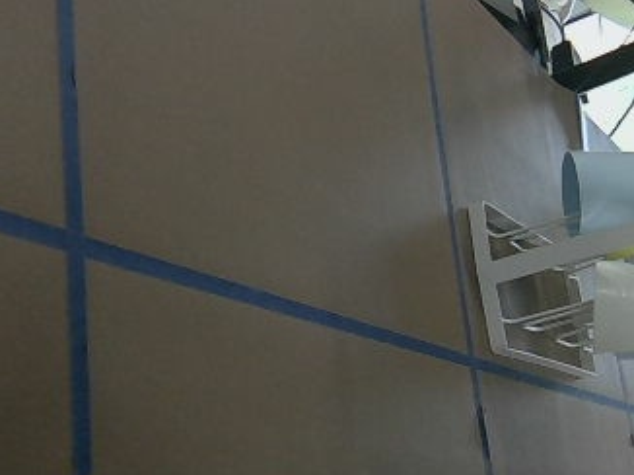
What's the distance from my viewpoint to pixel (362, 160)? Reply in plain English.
The z-distance from the camera to pixel (362, 160) is 25.2 inches.
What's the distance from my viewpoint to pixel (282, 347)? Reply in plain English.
The z-distance from the camera to pixel (282, 347) is 19.6 inches.
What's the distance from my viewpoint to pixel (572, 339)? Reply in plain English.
The z-distance from the camera to pixel (572, 339) is 35.8 inches.
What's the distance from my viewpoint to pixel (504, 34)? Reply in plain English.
The z-distance from the camera to pixel (504, 34) is 39.4 inches.
